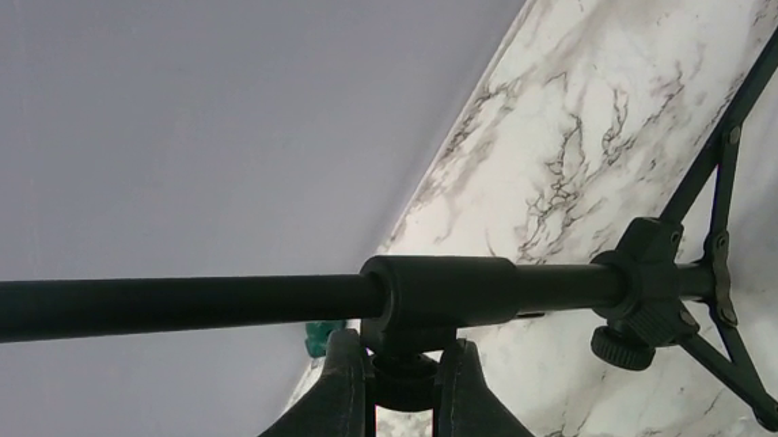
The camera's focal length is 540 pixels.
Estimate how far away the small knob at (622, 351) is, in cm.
17.7
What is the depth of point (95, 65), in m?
0.25
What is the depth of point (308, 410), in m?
0.09
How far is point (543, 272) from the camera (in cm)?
15.4
